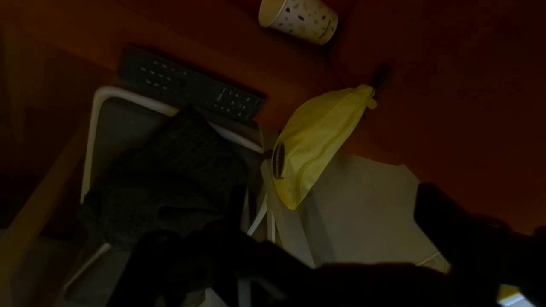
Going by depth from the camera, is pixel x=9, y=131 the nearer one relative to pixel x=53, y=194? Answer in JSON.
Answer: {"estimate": false}
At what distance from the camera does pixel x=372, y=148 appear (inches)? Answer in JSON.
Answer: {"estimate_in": 21.2}
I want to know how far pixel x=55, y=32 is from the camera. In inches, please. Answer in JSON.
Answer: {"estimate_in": 13.2}
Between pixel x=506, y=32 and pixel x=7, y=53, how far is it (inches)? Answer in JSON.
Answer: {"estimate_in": 50.4}
